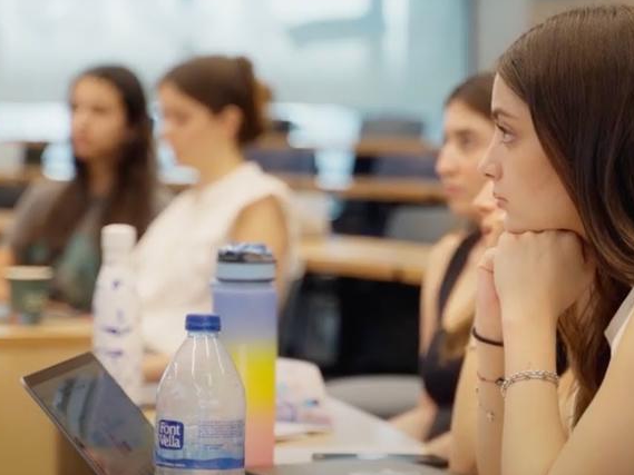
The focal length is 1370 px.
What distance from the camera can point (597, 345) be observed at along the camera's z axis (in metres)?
1.69

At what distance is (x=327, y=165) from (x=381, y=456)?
763cm

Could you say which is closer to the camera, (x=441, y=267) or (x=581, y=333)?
(x=581, y=333)

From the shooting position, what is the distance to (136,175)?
3919mm

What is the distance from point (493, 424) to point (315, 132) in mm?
7999

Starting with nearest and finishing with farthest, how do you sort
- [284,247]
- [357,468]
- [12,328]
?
[357,468]
[12,328]
[284,247]

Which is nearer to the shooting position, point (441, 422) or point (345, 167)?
point (441, 422)

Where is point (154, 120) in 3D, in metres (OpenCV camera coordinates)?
(-0.49, -0.35, 4.15)

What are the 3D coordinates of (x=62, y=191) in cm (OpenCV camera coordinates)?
(-74, -13, 402)

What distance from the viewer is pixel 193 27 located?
367 inches

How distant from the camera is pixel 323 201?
5705 millimetres

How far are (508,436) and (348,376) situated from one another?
13.6 ft

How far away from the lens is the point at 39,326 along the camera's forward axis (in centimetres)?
260

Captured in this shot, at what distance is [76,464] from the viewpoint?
2.33 metres

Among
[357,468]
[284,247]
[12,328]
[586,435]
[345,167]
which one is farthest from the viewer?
[345,167]

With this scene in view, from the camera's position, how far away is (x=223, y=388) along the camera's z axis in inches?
60.8

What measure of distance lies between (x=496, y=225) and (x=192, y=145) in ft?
4.93

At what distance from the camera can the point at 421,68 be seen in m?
9.87

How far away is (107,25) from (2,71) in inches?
29.7

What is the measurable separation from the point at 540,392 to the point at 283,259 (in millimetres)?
1711

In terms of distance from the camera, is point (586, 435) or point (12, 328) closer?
point (586, 435)

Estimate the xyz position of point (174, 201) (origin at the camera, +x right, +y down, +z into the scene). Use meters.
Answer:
(-0.36, -0.09, 3.49)

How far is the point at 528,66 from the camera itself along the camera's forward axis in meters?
1.55
